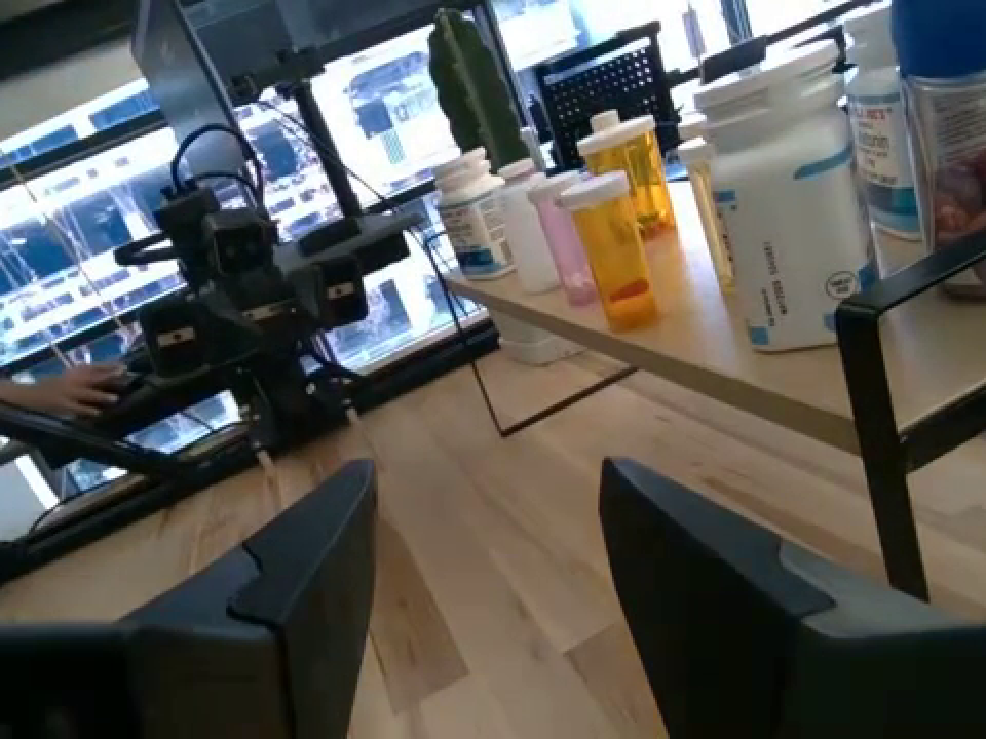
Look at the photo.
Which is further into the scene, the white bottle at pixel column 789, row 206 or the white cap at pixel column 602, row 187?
the white cap
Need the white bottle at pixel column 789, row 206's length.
approximately 83 mm
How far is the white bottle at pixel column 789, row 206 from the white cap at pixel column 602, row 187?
approximately 83 mm
